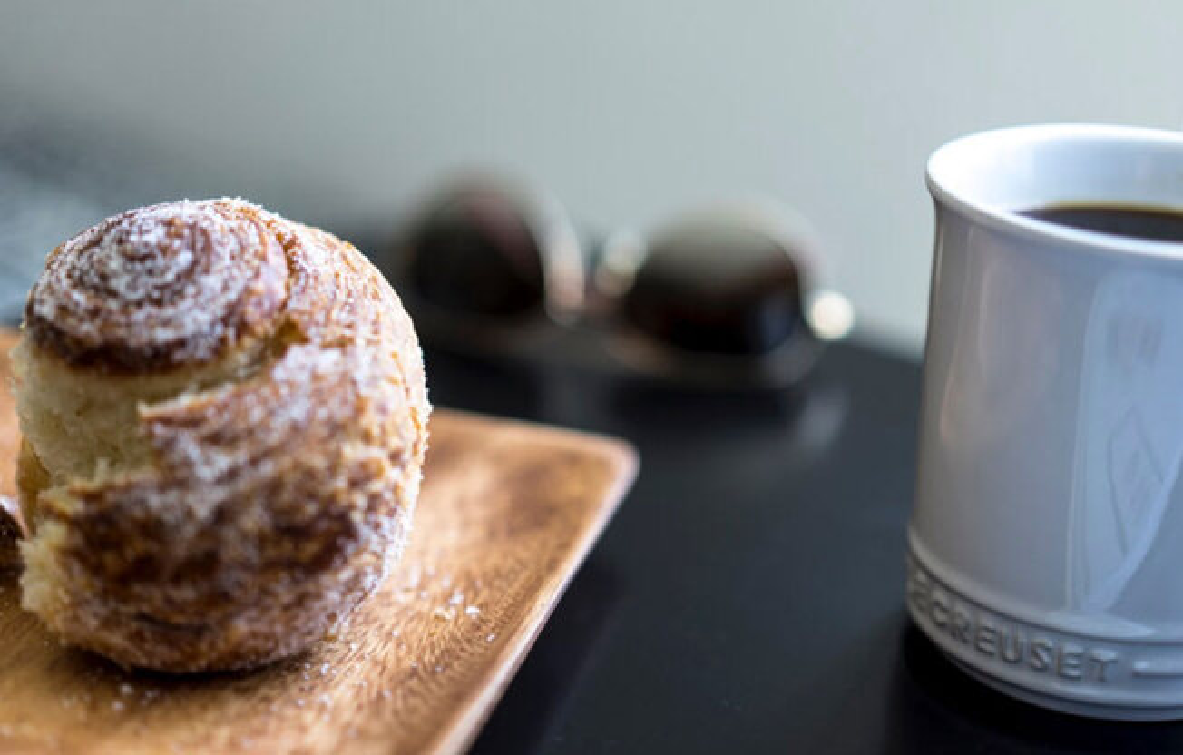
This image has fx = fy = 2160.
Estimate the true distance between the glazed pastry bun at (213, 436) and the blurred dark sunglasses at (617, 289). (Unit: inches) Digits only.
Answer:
9.5
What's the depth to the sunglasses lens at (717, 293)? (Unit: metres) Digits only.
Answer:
0.597
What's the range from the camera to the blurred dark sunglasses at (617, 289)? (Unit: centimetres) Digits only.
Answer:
62.4
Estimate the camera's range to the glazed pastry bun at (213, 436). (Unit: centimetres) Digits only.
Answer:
39.8
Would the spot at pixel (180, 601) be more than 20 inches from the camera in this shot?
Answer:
nope
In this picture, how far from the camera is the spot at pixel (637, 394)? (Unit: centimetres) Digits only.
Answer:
59.2
